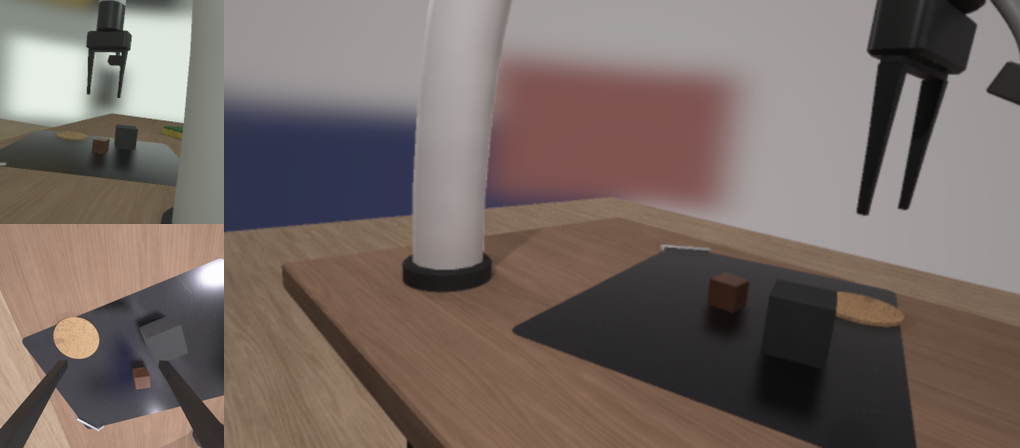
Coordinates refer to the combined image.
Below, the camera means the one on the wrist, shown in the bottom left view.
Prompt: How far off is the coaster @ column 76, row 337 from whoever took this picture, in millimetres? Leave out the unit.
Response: 229

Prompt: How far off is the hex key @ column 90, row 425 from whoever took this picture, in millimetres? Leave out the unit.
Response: 331

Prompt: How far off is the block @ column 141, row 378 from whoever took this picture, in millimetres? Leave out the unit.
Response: 233

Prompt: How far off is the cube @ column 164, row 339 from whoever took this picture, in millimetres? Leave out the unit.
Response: 180

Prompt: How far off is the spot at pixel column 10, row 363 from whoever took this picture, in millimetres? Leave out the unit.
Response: 1392

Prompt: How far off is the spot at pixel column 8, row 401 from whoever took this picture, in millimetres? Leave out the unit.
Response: 1627

